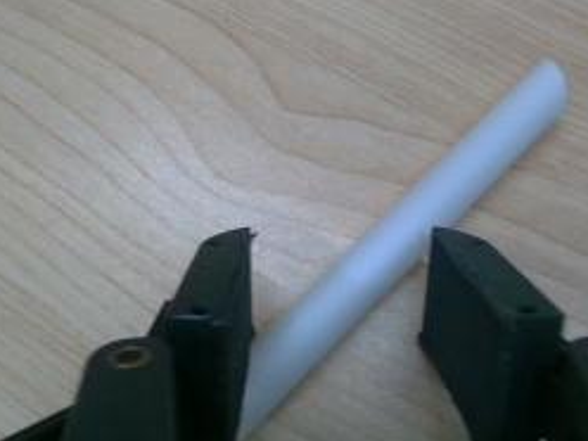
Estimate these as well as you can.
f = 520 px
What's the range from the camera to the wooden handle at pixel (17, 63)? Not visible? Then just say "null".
null

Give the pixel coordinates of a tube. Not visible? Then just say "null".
(437, 202)

